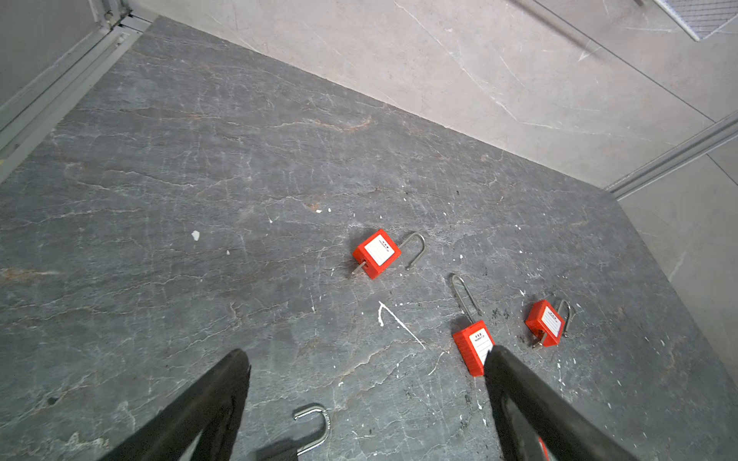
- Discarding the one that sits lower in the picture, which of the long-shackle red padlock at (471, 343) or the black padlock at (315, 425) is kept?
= the long-shackle red padlock
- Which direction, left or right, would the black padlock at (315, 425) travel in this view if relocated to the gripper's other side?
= right
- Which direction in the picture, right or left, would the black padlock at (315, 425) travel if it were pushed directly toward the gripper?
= right
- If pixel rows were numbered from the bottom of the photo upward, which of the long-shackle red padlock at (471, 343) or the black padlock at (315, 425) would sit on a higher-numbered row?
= the long-shackle red padlock
